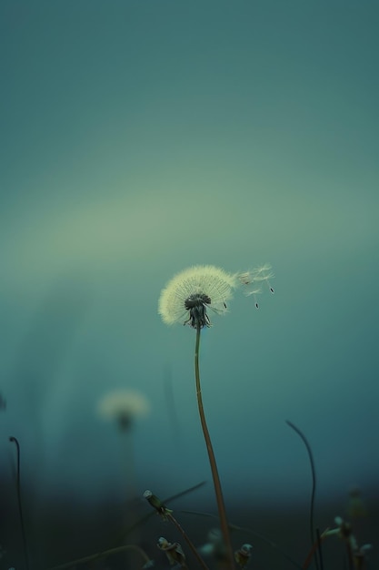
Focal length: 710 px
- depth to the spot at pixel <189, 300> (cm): 35.6
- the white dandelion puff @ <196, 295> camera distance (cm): 35.7
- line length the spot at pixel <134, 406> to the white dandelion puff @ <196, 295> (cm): 9.9
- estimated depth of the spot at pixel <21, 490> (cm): 38.4
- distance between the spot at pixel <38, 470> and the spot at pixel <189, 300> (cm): 13.5
